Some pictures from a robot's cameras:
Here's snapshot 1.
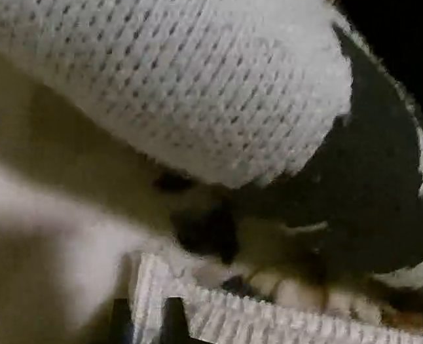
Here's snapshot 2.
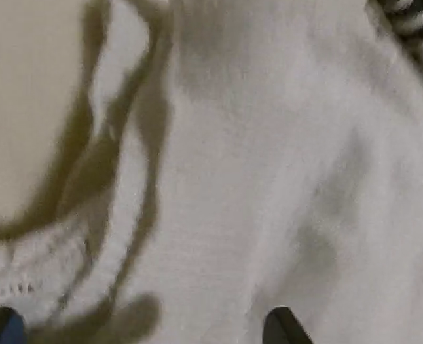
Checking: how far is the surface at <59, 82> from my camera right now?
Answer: Measured from the camera, the surface at <59, 82> is 0.20 metres away.
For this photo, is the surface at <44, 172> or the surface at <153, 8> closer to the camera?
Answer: The surface at <44, 172> and the surface at <153, 8> differ in depth, and the closer of them is the surface at <44, 172>.
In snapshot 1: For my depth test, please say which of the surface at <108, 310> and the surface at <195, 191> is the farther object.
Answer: Depth comparison of the surface at <108, 310> and the surface at <195, 191>: the farther is the surface at <195, 191>.
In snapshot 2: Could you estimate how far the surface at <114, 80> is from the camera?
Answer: The surface at <114, 80> is at a depth of 0.21 metres.
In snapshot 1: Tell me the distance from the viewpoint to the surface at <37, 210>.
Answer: The surface at <37, 210> has a depth from the camera of 0.13 metres.
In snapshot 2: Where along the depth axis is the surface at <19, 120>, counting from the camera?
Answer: The surface at <19, 120> sits 0.19 metres from the camera.
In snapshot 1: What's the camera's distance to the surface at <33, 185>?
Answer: The image puts the surface at <33, 185> at a depth of 0.13 metres.
